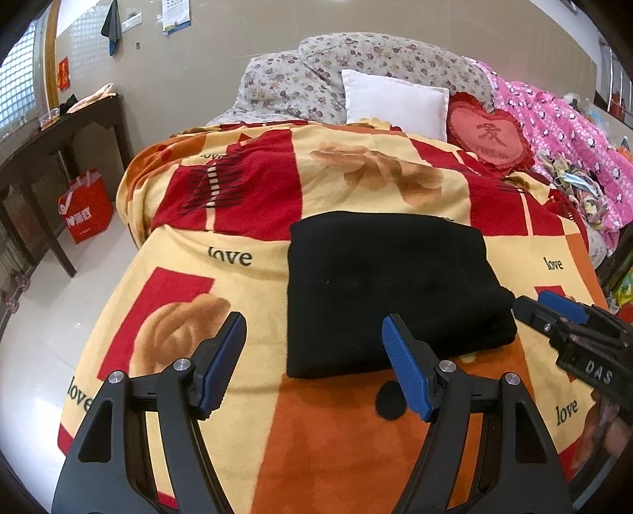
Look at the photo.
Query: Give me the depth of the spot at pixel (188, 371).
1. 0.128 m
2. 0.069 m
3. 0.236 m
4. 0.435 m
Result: 2
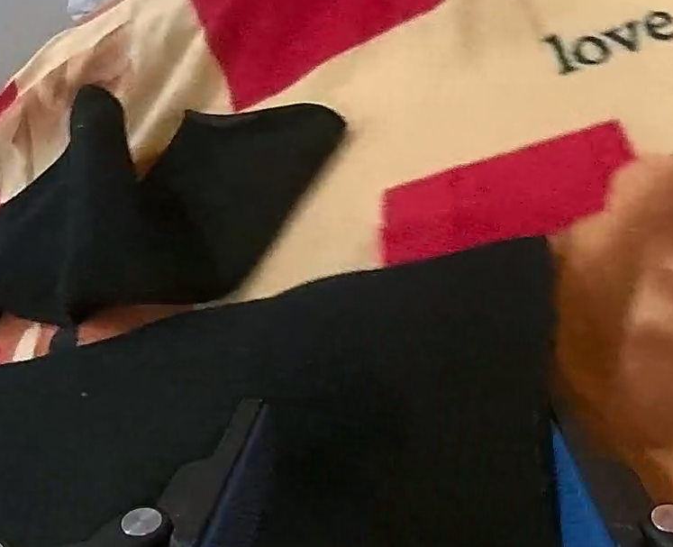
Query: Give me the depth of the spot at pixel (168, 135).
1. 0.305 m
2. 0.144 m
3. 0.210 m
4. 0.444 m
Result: 1
